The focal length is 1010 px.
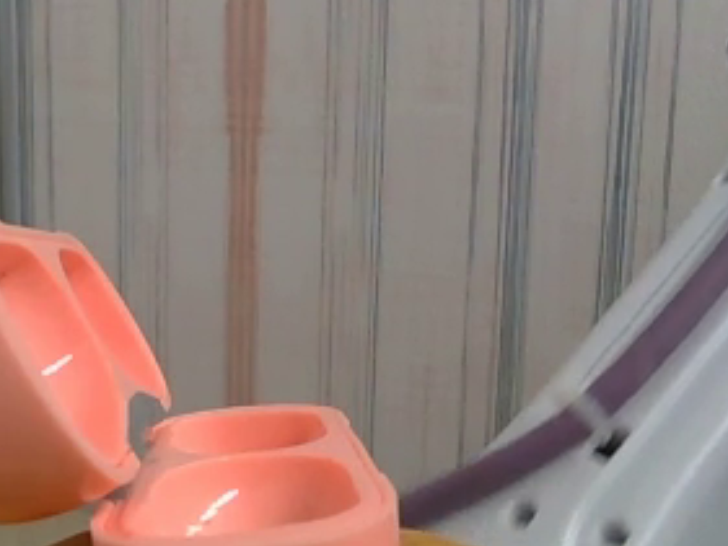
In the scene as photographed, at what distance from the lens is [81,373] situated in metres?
0.083

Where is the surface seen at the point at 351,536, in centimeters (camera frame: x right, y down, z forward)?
(-0.1, 1.6, 6.3)

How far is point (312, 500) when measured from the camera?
0.075m

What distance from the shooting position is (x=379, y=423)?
0.844 m

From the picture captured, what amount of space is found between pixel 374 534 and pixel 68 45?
874mm

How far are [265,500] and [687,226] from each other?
194 mm

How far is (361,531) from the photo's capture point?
64 mm

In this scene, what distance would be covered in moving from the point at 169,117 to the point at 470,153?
0.854ft

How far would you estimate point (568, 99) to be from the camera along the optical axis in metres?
0.753

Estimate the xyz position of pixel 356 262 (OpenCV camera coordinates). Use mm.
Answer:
(-8, -9, 826)

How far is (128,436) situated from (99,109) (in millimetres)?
836

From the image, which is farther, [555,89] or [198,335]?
[198,335]

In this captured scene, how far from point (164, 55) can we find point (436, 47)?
0.773 ft

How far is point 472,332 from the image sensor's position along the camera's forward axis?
80.7cm

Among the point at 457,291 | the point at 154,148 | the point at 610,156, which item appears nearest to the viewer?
the point at 610,156

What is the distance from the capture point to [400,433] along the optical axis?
33.04 inches

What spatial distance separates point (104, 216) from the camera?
0.889 meters

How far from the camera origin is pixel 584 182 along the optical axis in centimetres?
76.1

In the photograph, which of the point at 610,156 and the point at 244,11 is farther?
the point at 244,11

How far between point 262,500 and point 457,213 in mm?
726

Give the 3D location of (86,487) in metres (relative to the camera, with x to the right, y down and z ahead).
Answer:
(-0.020, 0.016, 0.074)

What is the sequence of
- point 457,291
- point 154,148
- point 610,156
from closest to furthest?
point 610,156 → point 457,291 → point 154,148

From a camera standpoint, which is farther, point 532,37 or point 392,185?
point 392,185
